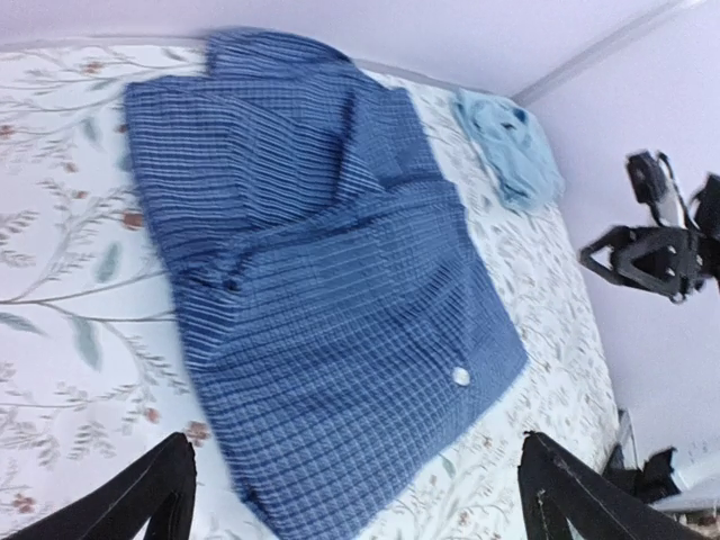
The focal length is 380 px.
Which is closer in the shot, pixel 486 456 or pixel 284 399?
pixel 284 399

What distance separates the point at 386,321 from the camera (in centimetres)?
28.8

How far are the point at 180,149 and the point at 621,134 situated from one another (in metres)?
0.757

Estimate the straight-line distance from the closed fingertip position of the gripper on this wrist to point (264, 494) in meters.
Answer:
0.135

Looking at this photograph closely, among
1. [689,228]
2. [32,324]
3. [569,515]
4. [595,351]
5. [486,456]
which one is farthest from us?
[595,351]

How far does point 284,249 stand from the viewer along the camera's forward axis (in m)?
0.266

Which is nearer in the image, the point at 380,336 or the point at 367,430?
the point at 367,430

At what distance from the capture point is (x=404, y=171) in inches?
15.36

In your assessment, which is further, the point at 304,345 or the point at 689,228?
the point at 689,228

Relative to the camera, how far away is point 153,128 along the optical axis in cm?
24.7

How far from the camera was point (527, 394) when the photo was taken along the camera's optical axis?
439 millimetres

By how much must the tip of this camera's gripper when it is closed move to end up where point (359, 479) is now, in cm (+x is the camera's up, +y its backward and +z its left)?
(-8.3, -12.1, -0.1)

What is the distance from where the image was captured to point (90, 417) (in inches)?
7.10

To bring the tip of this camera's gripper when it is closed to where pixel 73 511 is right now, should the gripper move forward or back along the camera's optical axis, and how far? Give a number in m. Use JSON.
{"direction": "back", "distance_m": 0.044}

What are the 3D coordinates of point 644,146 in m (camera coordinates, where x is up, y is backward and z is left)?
(0.227, -0.572, -0.553)

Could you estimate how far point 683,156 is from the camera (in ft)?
1.693

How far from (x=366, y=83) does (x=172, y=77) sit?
214 mm

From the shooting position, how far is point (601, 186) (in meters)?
0.656

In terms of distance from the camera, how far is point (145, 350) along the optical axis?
8.46 inches

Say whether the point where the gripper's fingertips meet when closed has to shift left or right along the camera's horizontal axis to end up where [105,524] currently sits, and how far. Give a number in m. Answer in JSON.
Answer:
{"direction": "left", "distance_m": 0.048}

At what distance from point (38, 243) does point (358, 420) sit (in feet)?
0.779

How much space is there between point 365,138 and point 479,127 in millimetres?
261

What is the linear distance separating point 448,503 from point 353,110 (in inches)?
15.74

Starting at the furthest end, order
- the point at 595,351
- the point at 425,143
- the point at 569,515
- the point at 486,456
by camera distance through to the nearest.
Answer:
the point at 595,351, the point at 425,143, the point at 486,456, the point at 569,515

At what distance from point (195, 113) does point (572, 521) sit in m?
0.323

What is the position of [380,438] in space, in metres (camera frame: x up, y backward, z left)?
(-0.112, -0.231, -0.016)

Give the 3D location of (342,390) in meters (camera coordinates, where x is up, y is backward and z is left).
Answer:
(-0.081, -0.236, 0.009)
